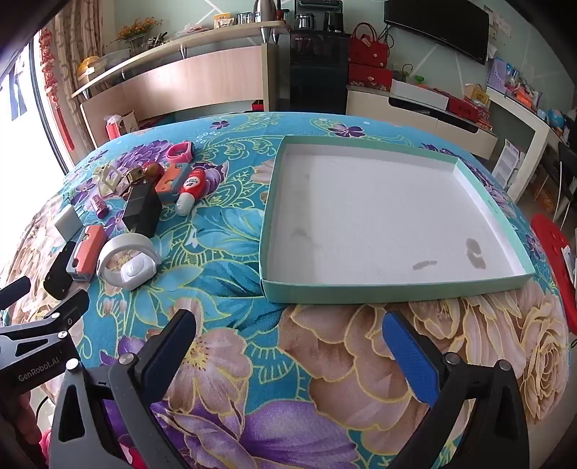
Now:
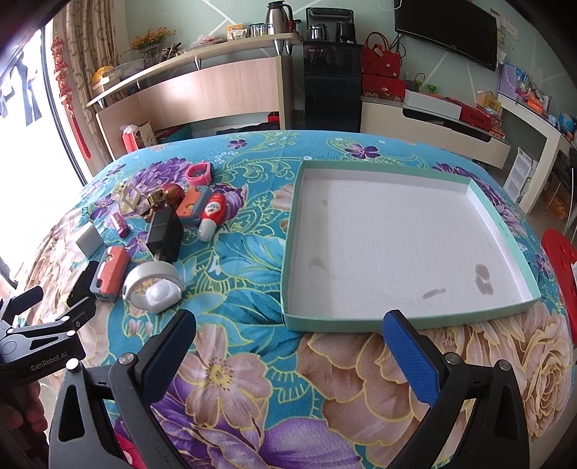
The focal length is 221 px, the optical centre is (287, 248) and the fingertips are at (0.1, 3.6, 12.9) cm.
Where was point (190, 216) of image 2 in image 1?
[169, 191]
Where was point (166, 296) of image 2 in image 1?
[140, 270]
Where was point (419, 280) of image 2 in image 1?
[409, 252]
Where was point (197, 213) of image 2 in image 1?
[176, 188]
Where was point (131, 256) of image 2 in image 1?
[108, 235]
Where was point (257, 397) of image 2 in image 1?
[236, 377]
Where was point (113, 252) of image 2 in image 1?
[90, 231]
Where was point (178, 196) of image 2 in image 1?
[158, 173]
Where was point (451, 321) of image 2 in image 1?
[444, 292]
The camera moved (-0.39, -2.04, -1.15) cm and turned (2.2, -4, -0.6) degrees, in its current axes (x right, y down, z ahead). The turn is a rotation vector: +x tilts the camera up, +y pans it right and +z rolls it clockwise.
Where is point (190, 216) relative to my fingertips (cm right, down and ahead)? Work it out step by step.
Same point in image 1: (169, 191)
Lens distortion: too large to triangulate
Depth by eye ≈ 25.6 cm
Right of the camera ≈ -12.1 cm
Down from the camera ≈ -3.9 cm
Offset = (right, down, depth) − fingertips = (-12.1, -3.9, 25.6) − (0.1, 3.6, 12.9) = (-12.2, -7.5, 12.7) cm
Would the fingertips close on that exact spot? no
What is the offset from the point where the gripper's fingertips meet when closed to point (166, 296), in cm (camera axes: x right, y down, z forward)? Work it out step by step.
Same point in image 1: (140, 270)
Lens distortion: too large to triangulate
Depth by eye ≈ 18.7 cm
Right of the camera ≈ -11.7 cm
Down from the camera ≈ 4.6 cm
Offset = (right, down, depth) − fingertips = (-11.7, 4.6, 18.7) − (0.1, 3.6, 12.9) = (-11.8, 1.0, 5.8) cm
Would the fingertips close on that exact spot? no
